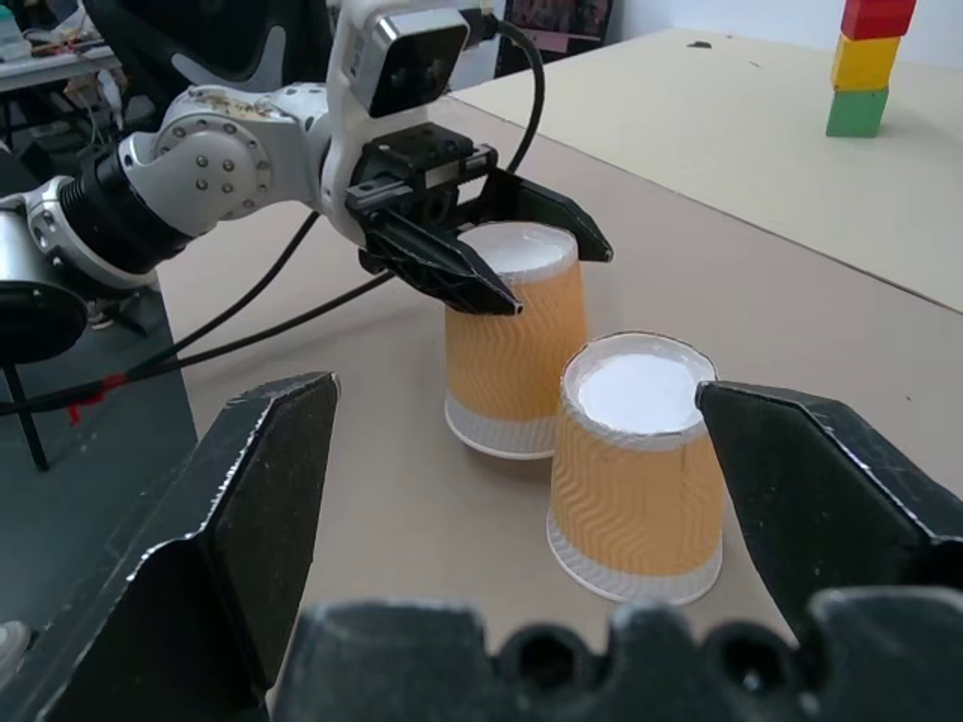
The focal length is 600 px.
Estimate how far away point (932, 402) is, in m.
0.281
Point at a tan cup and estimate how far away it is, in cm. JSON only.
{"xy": [506, 360], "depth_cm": 25.2}
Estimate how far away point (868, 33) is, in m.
0.478
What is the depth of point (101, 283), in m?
0.320
